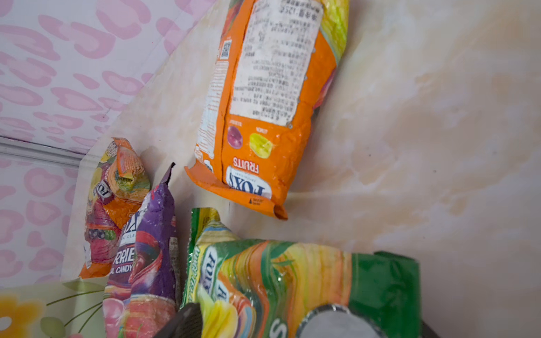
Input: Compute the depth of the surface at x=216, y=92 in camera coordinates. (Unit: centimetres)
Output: Estimated at 17 centimetres.
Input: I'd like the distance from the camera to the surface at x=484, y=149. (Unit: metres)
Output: The camera is 0.08 metres from the surface at x=484, y=149.
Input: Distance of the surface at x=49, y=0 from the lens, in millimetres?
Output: Looks like 321 millimetres.
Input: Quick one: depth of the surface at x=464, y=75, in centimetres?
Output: Estimated at 9 centimetres.
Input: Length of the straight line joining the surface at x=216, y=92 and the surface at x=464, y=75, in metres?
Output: I get 0.14 metres.
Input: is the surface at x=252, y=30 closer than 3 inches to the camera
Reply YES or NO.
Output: NO
